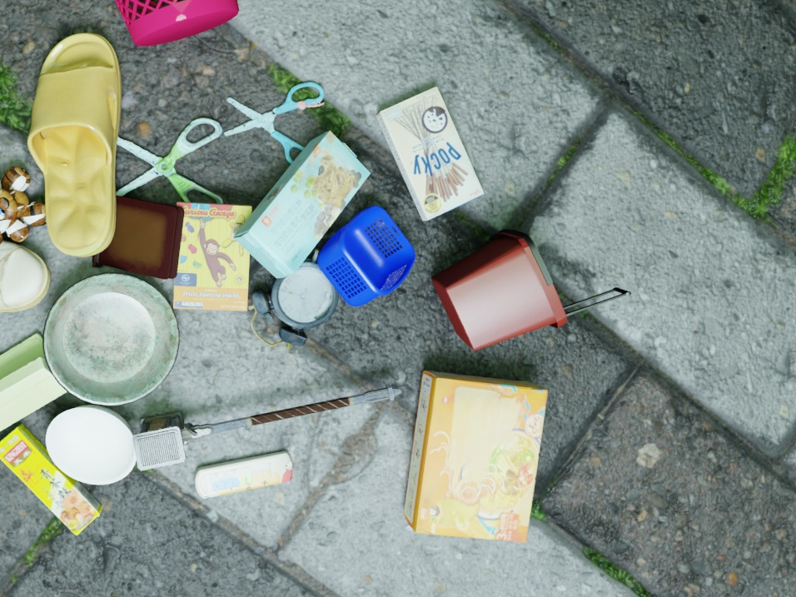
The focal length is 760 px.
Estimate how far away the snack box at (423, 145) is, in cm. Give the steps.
Edge pixels: (405, 99), (455, 208)
Physical span across the line of sight ≈ 15.2 cm
Span in pixels = √((455 − 405)² + (208 − 99)²) = 120 px
Depth = focal length × physical span / span in pixels = 760 × 15.2 / 120 = 96.3 cm
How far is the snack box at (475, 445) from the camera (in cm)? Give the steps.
Edge pixels: (485, 378), (463, 537)
Physical span across the line of sight ≈ 20.3 cm
Span in pixels = √((485 − 463)² + (537 − 378)²) = 161 px
Depth = focal length × physical span / span in pixels = 760 × 20.3 / 161 = 95.8 cm
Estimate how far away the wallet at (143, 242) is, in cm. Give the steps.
Edge pixels: (93, 256), (176, 271)
Physical span across the line of sight ≈ 10.1 cm
Span in pixels = √((176 − 93)² + (271 − 256)²) = 84 px
Depth = focal length × physical span / span in pixels = 760 × 10.1 / 84 = 91.4 cm
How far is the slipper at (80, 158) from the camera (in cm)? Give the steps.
Edge pixels: (80, 33), (70, 256)
Physical span across the line of sight ≈ 25.7 cm
Span in pixels = √((80 − 70)² + (256 − 33)²) = 223 px
Depth = focal length × physical span / span in pixels = 760 × 25.7 / 223 = 87.6 cm
